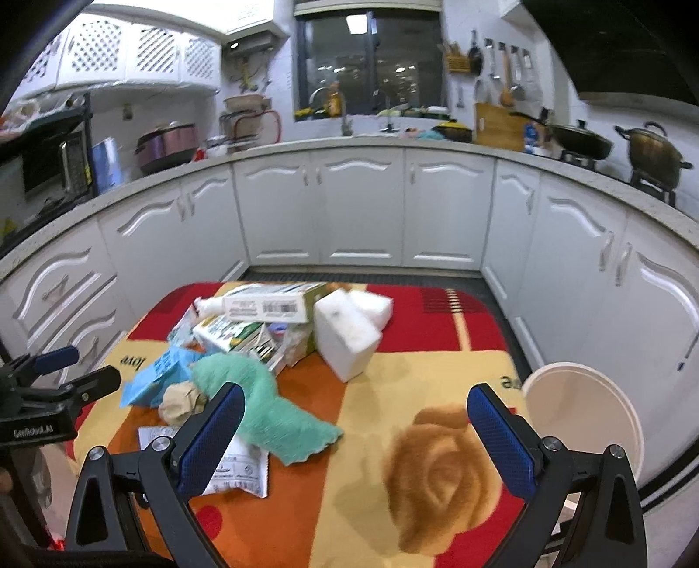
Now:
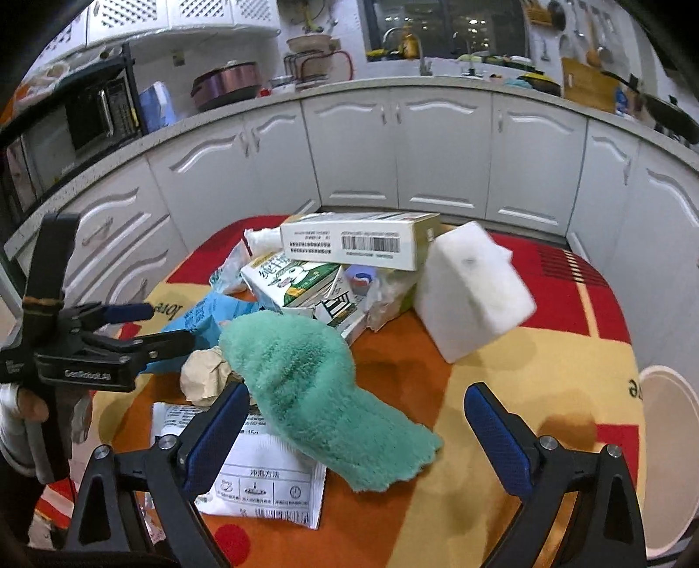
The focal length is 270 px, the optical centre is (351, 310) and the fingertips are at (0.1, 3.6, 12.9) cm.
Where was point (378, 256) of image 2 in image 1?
[285, 315]
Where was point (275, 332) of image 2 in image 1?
[227, 364]
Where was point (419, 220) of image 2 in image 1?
[308, 291]
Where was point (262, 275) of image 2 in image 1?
[210, 332]
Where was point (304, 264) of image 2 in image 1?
[240, 323]
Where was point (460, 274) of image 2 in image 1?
[330, 322]
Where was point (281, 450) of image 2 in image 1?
[236, 442]
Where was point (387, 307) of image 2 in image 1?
[295, 348]
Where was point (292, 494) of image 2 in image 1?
[246, 471]
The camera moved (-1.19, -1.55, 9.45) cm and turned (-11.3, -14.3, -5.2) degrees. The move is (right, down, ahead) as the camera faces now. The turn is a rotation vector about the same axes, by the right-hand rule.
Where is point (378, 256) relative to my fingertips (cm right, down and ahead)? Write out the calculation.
Match in image 1: (285, 315)
Lens distortion: small
Corrected for the turn = (285, 315) rotated by (11.3, 14.3, 5.2) degrees = (355, 259)
Parallax in x = 355 − 378 = -23 px
Pixels from centre = 355 − 351 = 4 px
Depth = (focal length × move right − pixels from centre × move ahead) / parallax = (270 × (-1.19) − 4 × 9.45) / (-23) = (-321.3 − 37.8) / (-23) = -359.1 / (-23) = 15.6 cm
Right of the camera = (x − centre x) × depth / focal length = (378 − 351) × 15.6 / 270 = 1.6 cm
Down from the camera = (y − centre y) × depth / focal length = (256 − 310) × 15.6 / 270 = -3.1 cm
Offset = (right, down, depth) − fingertips = (1.6, -3.1, 15.6) − (0.1, 3.6, 12.9) = (1.5, -6.7, 2.7) cm
Would closing now pinch that exact spot? no
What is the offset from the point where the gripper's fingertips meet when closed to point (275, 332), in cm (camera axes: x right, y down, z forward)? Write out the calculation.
Match in image 1: (227, 364)
Lens distortion: too large to triangulate
Estimated depth ≈ 13.0 cm
Right of the camera = (x − centre x) × depth / focal length = (275 − 351) × 13.0 / 270 = -3.7 cm
Down from the camera = (y − centre y) × depth / focal length = (332 − 310) × 13.0 / 270 = 1.1 cm
Offset = (right, down, depth) − fingertips = (-3.7, 1.1, 13.0) − (0.1, 3.6, 12.9) = (-3.8, -2.5, 0.1) cm
Would closing now pinch that exact spot? no
